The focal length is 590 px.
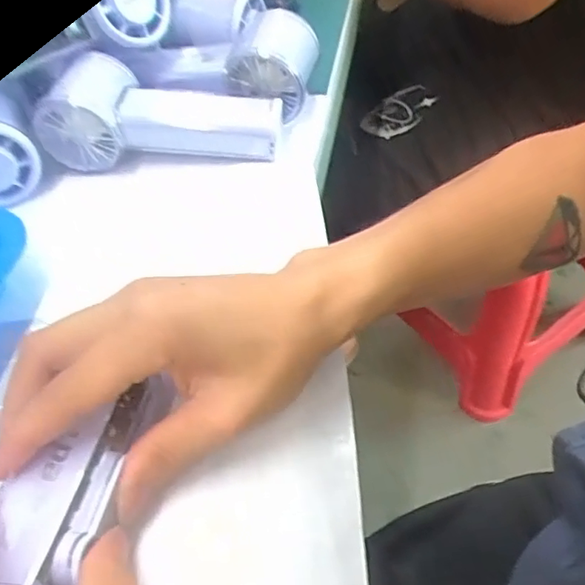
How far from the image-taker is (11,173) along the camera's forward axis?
0.35 meters

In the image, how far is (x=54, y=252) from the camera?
0.43 metres

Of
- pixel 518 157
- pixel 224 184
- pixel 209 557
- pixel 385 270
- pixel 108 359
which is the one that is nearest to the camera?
pixel 108 359

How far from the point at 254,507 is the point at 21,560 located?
93mm

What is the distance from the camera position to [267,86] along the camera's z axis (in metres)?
0.38

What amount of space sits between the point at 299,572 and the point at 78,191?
0.919 feet

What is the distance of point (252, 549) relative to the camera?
0.794ft

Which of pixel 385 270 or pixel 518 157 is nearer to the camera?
pixel 385 270

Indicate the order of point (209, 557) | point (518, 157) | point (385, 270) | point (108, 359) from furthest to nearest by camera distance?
point (518, 157)
point (385, 270)
point (209, 557)
point (108, 359)

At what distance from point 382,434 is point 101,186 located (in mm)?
766

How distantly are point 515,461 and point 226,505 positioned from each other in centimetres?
89.3

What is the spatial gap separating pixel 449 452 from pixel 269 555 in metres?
0.85

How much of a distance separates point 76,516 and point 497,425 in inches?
36.81

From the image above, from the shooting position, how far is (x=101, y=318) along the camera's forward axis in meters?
0.22

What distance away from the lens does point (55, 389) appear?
0.21 m

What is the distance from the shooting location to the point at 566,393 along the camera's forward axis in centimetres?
100.5

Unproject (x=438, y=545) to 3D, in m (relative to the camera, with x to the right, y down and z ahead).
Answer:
(0.091, 0.157, 0.367)

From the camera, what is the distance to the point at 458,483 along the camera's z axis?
101.6cm

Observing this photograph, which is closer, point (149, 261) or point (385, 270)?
point (385, 270)

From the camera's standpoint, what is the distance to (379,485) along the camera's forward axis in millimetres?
1021

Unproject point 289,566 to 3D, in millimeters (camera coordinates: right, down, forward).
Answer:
(-1, 112, 241)

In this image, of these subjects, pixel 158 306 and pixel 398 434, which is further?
pixel 398 434

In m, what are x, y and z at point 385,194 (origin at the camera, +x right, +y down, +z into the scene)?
(0.115, -0.121, 0.728)
